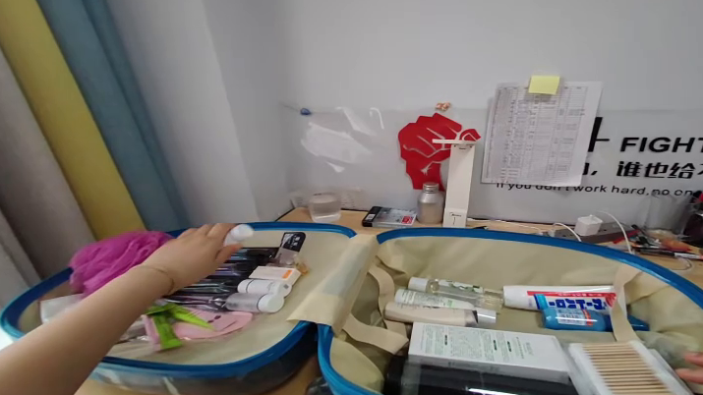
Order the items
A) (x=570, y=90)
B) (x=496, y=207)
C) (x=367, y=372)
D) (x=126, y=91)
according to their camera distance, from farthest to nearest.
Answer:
1. (x=496, y=207)
2. (x=126, y=91)
3. (x=570, y=90)
4. (x=367, y=372)

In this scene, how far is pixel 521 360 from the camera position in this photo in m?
0.337

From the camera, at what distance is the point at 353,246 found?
0.488 meters

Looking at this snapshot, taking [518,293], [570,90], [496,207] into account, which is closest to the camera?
[518,293]

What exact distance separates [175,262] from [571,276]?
0.555 m

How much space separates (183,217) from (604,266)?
0.877 meters

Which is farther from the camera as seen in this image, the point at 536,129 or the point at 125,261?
the point at 536,129

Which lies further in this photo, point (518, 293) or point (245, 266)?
point (245, 266)

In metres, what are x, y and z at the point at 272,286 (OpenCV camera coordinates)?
(-0.104, 0.160, 0.484)

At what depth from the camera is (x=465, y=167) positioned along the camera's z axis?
0.682m

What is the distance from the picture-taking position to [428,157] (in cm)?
73.3

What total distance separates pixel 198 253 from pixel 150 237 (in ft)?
0.601

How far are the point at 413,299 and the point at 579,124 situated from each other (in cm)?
56.8

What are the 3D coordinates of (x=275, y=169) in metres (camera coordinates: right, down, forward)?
(-0.190, -0.101, 0.846)

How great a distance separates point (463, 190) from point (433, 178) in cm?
8.9

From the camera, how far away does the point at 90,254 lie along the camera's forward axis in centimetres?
56.8

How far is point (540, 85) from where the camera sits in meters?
0.539

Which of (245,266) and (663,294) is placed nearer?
(663,294)

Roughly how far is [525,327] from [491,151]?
1.520 feet

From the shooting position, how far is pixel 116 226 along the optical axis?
0.705 metres

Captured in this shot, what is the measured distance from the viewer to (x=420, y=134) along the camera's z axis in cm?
71.1

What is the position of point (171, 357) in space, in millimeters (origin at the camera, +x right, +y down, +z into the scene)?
(-167, 202, 369)

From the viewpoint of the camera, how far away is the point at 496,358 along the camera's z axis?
34.4 centimetres
